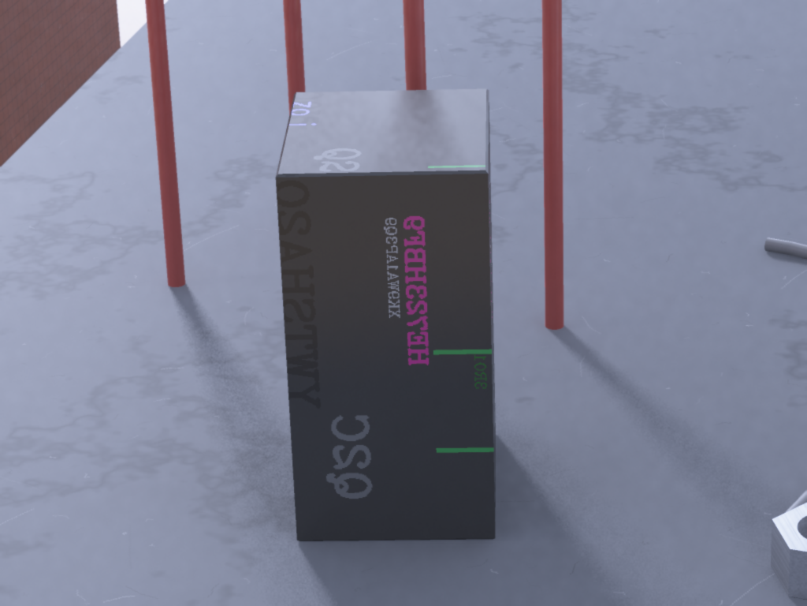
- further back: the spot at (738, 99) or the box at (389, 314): The spot at (738, 99)
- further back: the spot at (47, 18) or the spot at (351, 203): The spot at (47, 18)
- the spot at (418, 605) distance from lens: 0.746 m
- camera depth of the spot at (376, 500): 0.776 m
